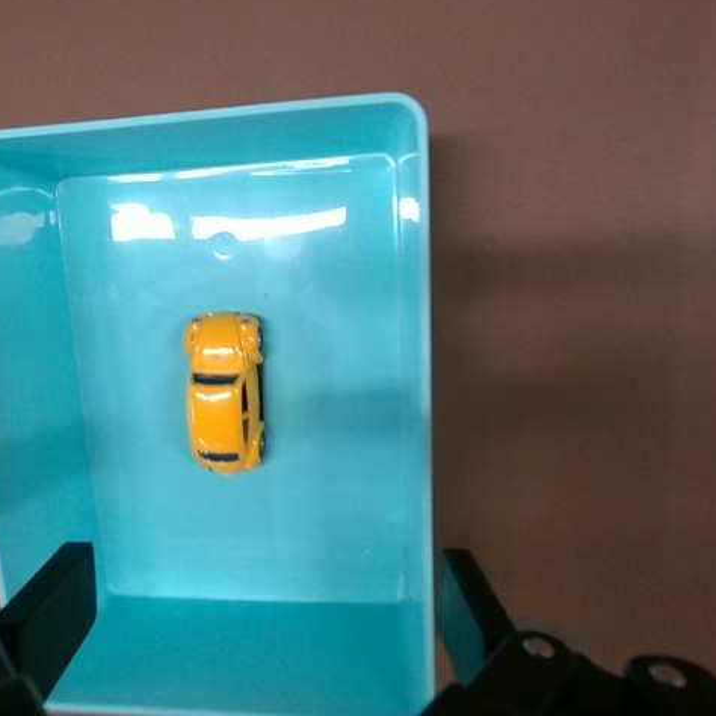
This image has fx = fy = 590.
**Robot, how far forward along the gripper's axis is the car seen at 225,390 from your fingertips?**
Around 0.192 meters forward.

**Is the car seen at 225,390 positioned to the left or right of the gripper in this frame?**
For the car seen at 225,390, it's left.

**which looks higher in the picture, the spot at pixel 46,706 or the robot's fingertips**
The robot's fingertips are higher in the picture.

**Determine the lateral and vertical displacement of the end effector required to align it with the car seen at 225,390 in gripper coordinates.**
Go 0.038 meters left and 0.027 meters up.

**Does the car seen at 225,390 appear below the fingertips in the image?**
No.

